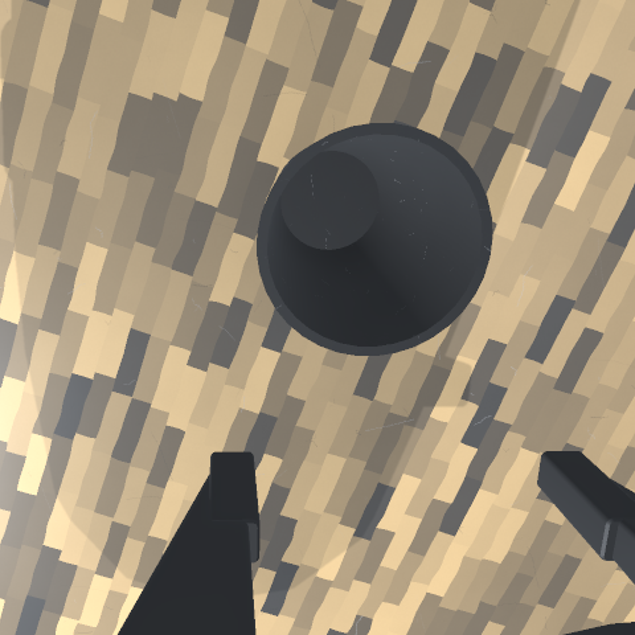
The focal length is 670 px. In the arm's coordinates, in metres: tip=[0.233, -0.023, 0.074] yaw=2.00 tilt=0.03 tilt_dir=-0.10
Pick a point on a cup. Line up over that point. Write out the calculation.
Cup: pixel (375, 238)
Going straight down, the gripper lands at: (320, 298)
Gap right in the picture ≈ 0.018 m
Gap up in the picture ≈ 0.029 m
Picture right, in the arm's axes = (cos(yaw), sin(yaw)) = (cos(2.00), sin(2.00)) = (-0.416, 0.909)
Picture up, in the arm's axes = (-sin(yaw), cos(yaw)) = (-0.909, -0.416)
Move = gap right * picture right + gap up * picture up = 0.018 * (-0.416, 0.909) + 0.029 * (-0.909, -0.416) = (-0.034, 0.004) m
Goal = tip + move = (0.233, -0.023) + (-0.034, 0.004) = (0.199, -0.019) m
Length of the move = sqrt((-0.034)^2 + 0.004^2) = 0.034 m
Lined up before the move (within 0.02 m)? 0.034 >= 0.02, so no
